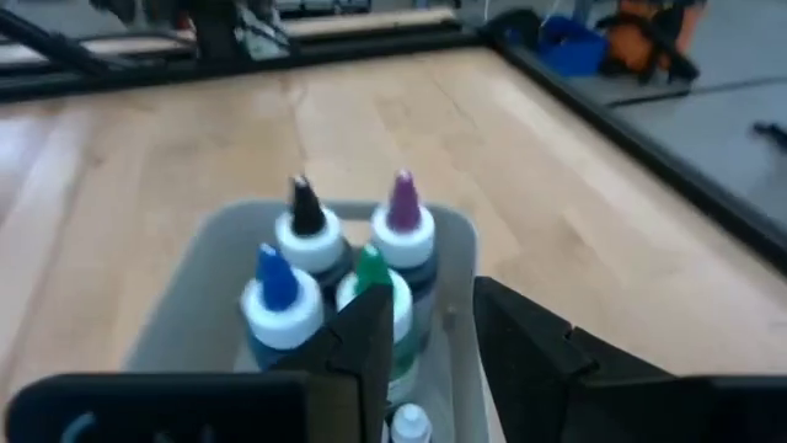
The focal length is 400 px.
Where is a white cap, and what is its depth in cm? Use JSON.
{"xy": [411, 425], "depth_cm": 18.0}
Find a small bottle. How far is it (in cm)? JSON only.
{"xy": [283, 297], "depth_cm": 14.3}
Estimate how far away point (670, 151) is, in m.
0.366
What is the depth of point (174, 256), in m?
0.286
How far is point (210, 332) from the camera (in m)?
0.210
